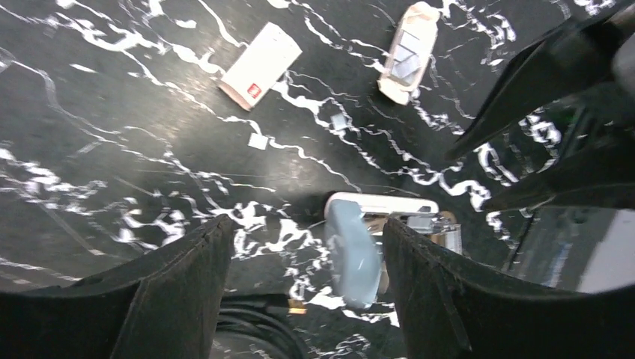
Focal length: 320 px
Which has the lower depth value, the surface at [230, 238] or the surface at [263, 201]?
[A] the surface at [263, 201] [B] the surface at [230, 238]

B

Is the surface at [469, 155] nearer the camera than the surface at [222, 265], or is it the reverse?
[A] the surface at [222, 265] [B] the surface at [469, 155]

A

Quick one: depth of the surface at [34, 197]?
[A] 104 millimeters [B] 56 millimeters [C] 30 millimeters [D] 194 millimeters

D

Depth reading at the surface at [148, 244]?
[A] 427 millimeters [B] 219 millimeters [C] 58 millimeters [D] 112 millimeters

B

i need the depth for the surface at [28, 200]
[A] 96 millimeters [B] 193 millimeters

B

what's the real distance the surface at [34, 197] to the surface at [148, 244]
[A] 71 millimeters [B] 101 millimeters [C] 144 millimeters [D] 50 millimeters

A

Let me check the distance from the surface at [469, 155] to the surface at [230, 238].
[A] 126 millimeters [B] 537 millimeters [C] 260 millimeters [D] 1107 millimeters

C

